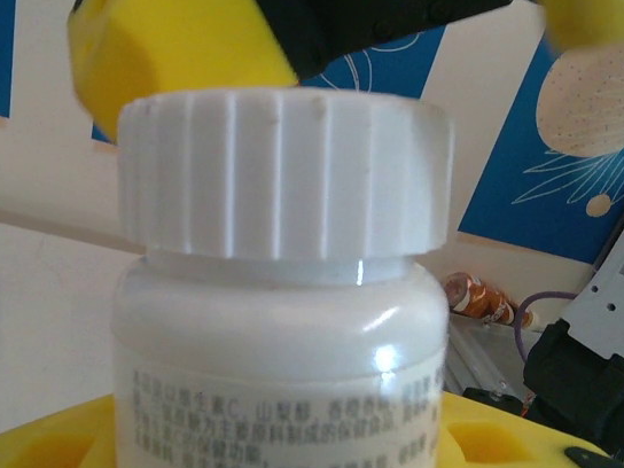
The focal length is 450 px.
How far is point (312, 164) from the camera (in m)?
0.046
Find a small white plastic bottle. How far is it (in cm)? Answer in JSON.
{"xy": [279, 340], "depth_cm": 4.7}
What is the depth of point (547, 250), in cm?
67.9
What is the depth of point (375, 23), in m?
0.130
